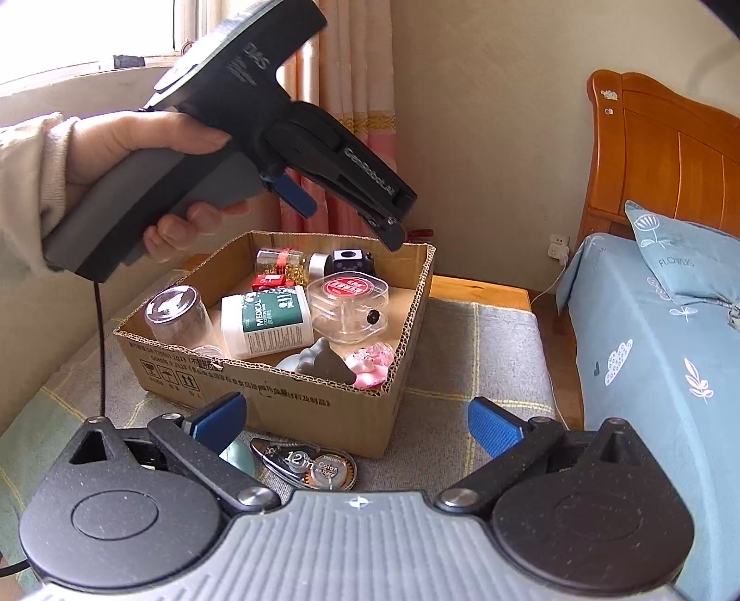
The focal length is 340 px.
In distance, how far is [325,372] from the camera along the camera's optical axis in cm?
23.2

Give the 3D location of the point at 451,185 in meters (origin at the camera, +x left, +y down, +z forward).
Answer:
(-0.359, -0.517, 1.238)

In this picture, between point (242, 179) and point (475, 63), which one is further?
point (475, 63)

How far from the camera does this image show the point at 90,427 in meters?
0.070

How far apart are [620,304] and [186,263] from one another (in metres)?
0.946

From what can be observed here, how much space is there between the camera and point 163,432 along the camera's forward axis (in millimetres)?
77

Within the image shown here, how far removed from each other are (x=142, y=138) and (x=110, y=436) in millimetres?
128

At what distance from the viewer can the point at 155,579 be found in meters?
0.032

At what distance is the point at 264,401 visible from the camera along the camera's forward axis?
23.4 cm

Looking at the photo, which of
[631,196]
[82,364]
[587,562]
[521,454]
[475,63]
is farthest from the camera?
[475,63]

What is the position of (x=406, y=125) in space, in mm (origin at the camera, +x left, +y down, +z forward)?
(-181, -736, 1159)

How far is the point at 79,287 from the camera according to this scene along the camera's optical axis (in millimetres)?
358

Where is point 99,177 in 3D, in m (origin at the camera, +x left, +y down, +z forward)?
(0.130, -0.070, 0.125)

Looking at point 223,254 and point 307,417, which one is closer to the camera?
point 307,417

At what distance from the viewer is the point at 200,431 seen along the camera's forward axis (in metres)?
0.091

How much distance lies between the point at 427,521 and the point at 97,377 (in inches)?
16.06

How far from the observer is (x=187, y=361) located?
23.7cm

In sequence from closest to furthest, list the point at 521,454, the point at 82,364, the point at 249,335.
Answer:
the point at 521,454 < the point at 249,335 < the point at 82,364

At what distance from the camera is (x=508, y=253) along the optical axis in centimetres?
131.1

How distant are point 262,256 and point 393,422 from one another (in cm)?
26.8

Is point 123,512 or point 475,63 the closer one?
point 123,512

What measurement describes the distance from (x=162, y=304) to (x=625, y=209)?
50.06 inches

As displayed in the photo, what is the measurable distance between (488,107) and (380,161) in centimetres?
120.1
